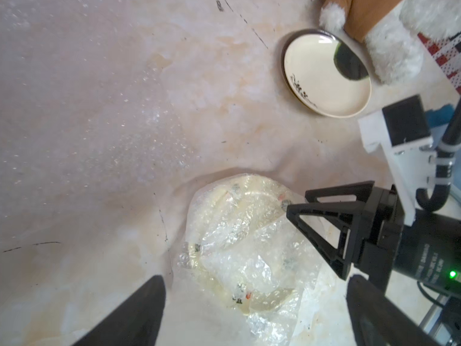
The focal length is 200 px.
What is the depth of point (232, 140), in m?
0.285
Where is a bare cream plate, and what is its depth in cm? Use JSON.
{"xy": [320, 81], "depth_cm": 33.9}
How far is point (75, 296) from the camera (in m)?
0.208
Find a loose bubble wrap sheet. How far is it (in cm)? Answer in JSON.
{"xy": [73, 118], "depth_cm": 24.3}
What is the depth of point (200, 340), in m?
0.224
